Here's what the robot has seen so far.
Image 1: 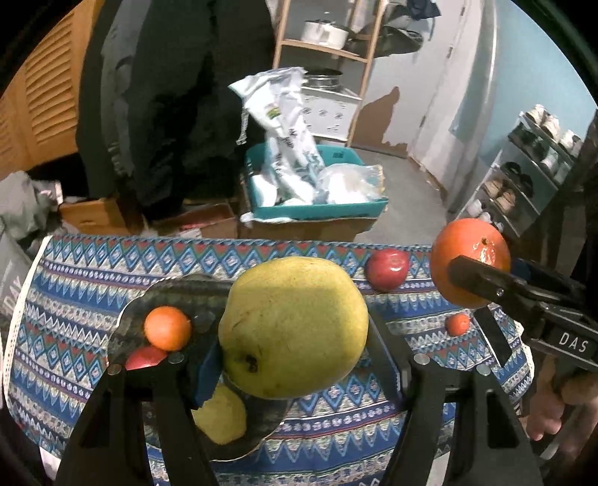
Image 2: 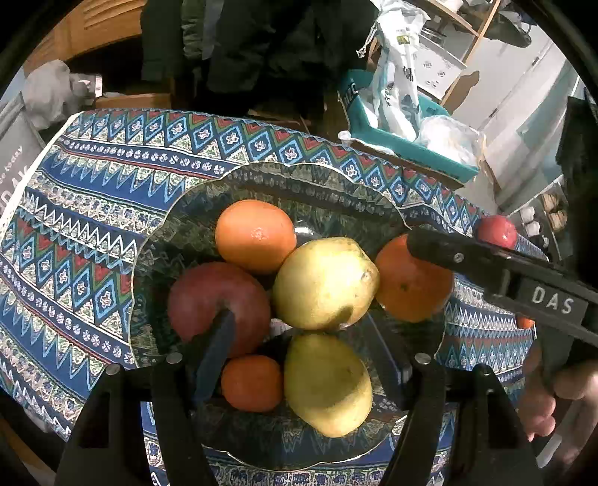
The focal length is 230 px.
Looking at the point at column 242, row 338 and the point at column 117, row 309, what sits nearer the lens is the point at column 242, row 338.
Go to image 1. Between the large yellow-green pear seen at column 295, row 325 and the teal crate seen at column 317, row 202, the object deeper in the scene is the teal crate.
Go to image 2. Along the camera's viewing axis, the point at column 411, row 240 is 125 mm out.
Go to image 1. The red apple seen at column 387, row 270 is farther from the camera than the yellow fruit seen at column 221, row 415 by 162 mm.
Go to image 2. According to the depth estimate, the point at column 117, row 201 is 188 mm from the camera.
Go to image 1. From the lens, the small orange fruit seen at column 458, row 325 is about 334 mm away.
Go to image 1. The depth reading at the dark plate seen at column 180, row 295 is 304 mm.
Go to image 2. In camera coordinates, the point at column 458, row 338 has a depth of 198 mm.
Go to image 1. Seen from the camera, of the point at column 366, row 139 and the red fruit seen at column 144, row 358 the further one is the point at column 366, row 139.
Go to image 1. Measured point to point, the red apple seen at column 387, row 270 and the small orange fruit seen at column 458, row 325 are 190 mm apart.
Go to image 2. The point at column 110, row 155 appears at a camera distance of 197 mm.
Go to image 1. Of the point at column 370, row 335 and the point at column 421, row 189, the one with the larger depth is the point at column 421, row 189.
